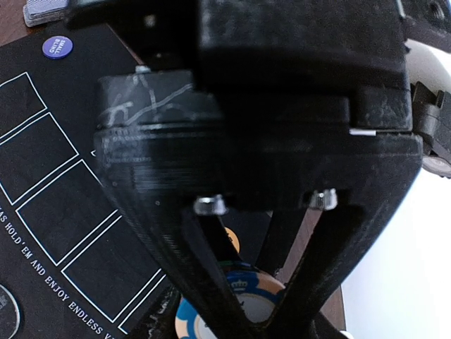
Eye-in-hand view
Say how the jaws should travel, in their own frame, to arrive at the purple disc.

0.248 metres to the left / 0.145 metres up / 0.237 metres forward.

